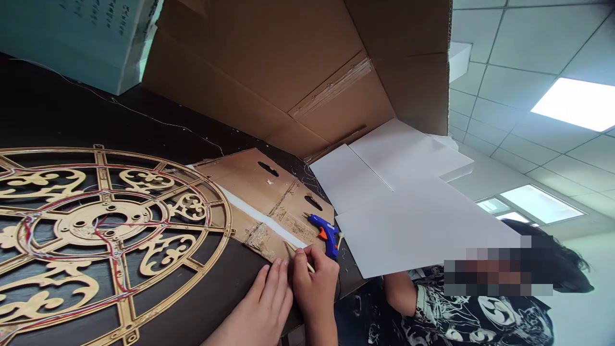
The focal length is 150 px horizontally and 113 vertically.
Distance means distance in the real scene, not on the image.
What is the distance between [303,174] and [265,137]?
0.247 meters

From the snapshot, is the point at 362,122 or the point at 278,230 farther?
the point at 362,122

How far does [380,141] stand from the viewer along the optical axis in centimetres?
61.0

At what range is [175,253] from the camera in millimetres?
184

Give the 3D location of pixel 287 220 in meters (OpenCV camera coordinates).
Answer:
(-0.043, 0.147, 0.363)

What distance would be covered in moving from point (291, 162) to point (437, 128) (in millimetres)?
539

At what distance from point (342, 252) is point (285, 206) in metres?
0.240

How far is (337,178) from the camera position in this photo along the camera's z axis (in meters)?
0.645

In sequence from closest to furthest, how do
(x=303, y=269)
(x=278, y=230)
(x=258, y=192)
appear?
1. (x=303, y=269)
2. (x=278, y=230)
3. (x=258, y=192)

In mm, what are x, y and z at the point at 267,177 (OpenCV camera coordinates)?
(-107, 13, 436)

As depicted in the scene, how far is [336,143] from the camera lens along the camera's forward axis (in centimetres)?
67.7

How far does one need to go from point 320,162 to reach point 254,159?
1.209 ft

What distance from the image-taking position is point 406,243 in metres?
0.397

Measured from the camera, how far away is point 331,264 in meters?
0.251

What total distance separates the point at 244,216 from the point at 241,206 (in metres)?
0.027

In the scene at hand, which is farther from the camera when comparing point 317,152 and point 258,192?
point 317,152

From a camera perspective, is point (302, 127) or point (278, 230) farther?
point (302, 127)

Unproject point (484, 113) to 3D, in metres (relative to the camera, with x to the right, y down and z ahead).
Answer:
(2.386, -1.060, 2.041)

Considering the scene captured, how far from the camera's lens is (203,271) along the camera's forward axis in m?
0.192

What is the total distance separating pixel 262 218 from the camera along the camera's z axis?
12.40 inches

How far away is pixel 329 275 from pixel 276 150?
54.9cm

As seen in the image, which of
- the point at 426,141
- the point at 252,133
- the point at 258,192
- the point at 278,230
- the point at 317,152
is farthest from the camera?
the point at 317,152

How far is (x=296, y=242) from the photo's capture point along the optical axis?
328 mm
